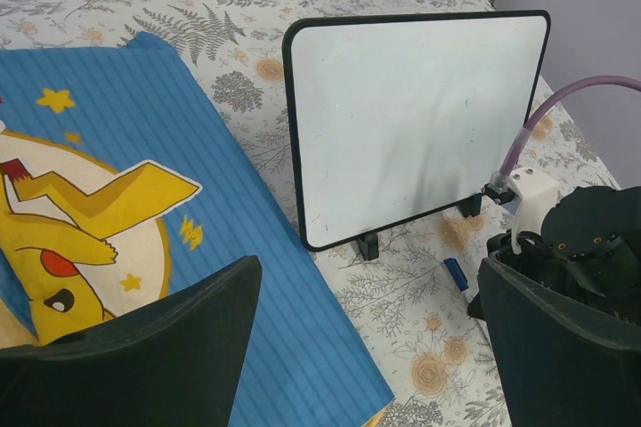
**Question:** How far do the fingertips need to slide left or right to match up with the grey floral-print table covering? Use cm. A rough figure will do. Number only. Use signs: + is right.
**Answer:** +3

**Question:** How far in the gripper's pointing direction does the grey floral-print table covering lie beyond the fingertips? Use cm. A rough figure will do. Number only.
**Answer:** 12

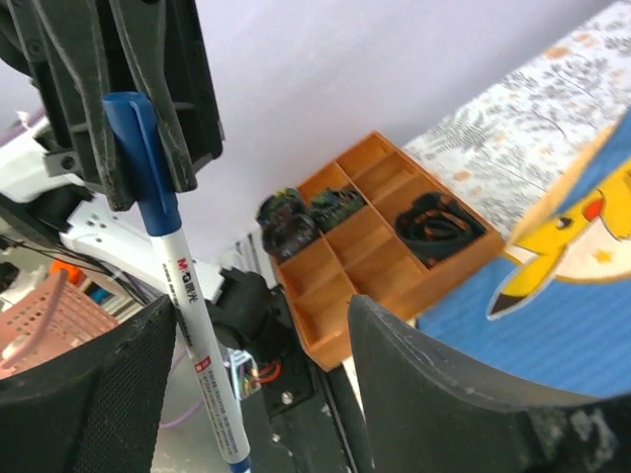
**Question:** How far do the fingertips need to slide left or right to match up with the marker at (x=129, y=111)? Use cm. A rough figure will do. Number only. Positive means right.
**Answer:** -4

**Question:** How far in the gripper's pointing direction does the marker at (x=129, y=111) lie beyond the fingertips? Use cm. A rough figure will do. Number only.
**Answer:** 2

